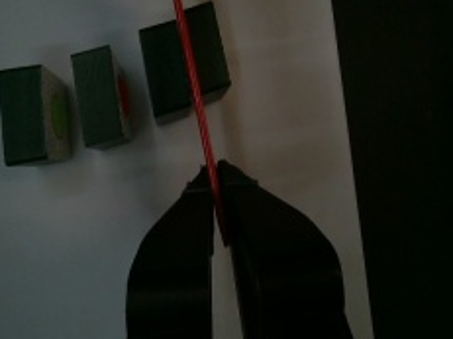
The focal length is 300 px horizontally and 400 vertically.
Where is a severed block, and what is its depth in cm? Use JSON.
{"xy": [32, 100], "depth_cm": 14.1}
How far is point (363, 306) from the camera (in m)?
0.188
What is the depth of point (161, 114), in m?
0.142
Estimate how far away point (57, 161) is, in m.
0.168
